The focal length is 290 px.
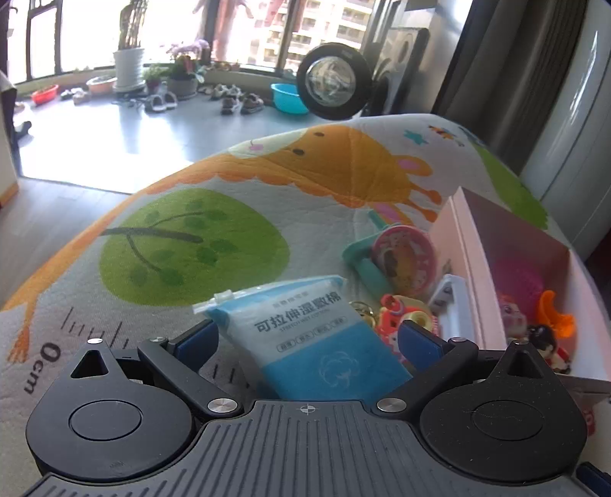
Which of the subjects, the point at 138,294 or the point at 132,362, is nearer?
the point at 132,362

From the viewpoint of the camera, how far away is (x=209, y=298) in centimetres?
18.8

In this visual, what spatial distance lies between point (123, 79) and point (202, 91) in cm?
74.5

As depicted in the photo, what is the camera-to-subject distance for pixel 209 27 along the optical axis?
6.049 ft

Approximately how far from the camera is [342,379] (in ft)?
0.384

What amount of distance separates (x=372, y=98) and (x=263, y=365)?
5.223 feet

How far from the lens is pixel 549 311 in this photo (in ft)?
0.722

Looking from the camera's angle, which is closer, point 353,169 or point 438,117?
point 353,169

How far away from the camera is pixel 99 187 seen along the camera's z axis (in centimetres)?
102.7

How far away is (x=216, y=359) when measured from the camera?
0.517 ft

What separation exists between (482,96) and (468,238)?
0.711 meters

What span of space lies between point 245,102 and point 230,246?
6.606 feet

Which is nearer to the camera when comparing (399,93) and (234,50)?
(399,93)

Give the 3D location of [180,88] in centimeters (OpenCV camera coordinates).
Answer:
(-98.0, -125.1, 183.8)

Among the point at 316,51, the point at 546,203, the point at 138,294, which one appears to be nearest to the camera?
the point at 138,294

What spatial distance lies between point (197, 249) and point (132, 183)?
115.4 cm

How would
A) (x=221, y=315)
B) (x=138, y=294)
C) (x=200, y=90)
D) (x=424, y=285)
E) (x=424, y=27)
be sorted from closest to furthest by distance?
(x=221, y=315) → (x=138, y=294) → (x=424, y=285) → (x=424, y=27) → (x=200, y=90)

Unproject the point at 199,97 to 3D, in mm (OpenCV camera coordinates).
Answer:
(-854, -1216, 1970)

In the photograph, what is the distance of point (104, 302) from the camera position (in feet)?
0.540

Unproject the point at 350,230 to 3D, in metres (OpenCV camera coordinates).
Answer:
(0.044, -0.018, 0.276)

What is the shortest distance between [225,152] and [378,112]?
114.2 centimetres

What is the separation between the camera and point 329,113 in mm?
1613

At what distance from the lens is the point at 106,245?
0.205m
